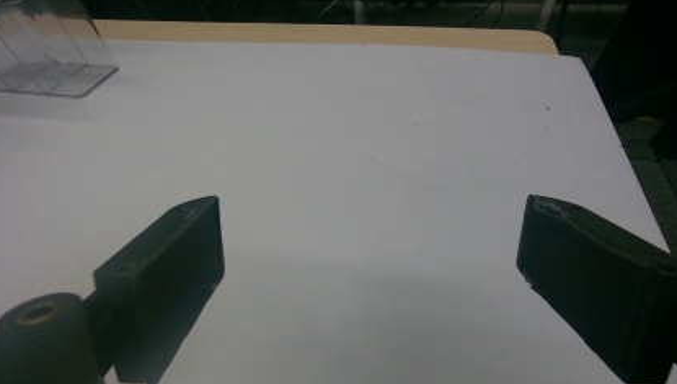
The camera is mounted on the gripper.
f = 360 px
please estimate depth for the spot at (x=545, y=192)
Looks like 221 millimetres.
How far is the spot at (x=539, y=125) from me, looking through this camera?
About 261 millimetres from the camera.
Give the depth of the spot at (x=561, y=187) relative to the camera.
222 millimetres.
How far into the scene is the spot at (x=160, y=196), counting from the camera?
That's 241 millimetres.
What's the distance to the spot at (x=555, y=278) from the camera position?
Close to 82 millimetres.
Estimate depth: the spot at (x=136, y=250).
67 millimetres from the camera.
